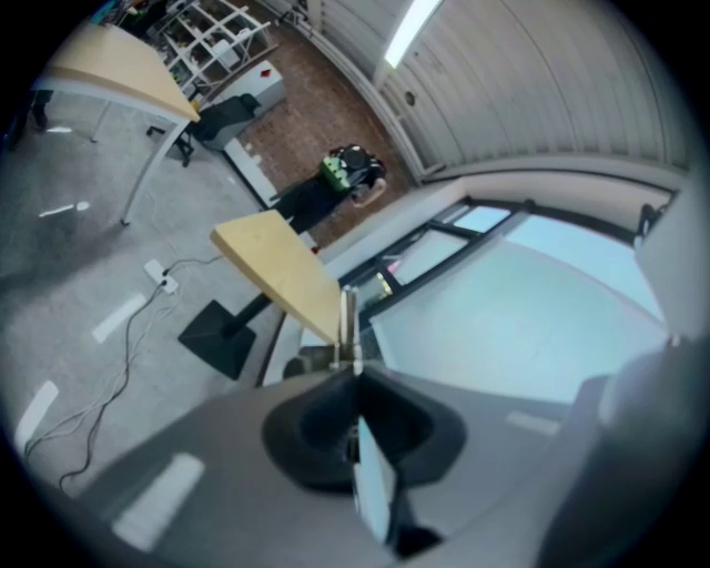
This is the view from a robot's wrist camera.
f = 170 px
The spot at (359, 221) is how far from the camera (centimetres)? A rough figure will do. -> Around 302 cm.
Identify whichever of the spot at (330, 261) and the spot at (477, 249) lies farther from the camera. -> the spot at (330, 261)
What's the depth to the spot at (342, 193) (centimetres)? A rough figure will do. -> I'd say 138 cm.
